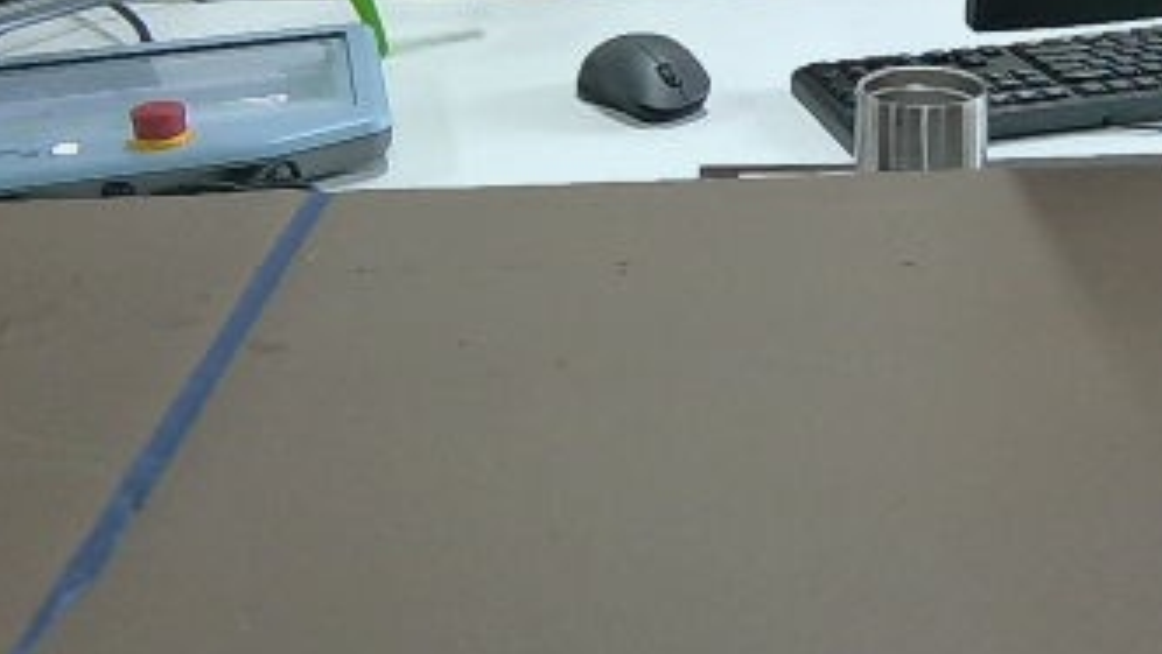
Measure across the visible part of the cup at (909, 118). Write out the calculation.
Physical span ≈ 5.6 cm
Edges: (855, 118), (985, 118)
Span in pixels = 985 - 855 = 130 px
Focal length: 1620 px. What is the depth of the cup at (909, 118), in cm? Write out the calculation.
Distance from the camera = focal length × physical span / span in pixels = 1620 × 5.6 / 130 = 69.8 cm
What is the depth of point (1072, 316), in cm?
53.0
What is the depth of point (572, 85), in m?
1.09
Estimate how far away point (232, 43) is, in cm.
108.5
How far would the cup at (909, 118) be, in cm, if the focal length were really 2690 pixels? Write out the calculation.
Distance from the camera = focal length × physical span / span in pixels = 2690 × 5.6 / 130 = 115.9 cm
